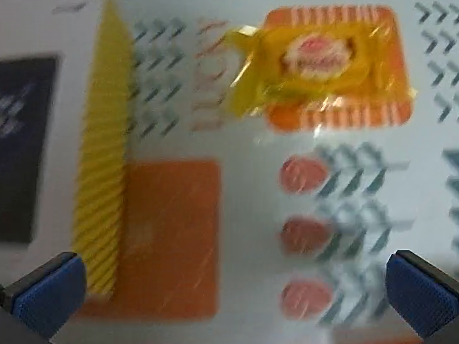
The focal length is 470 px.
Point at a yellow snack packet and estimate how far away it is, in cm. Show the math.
Location: (328, 64)
Edges: (239, 71), (385, 58)
Size in pixels = √((385 − 239)² + (71 − 58)²) = 147 px
Actual size ≈ 9.6 cm
Distance = focal length × actual size / size in pixels = 470 × 9.6 / 147 = 30.7 cm
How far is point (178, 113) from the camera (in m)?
0.317
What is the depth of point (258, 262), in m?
0.280
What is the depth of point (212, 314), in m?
0.269
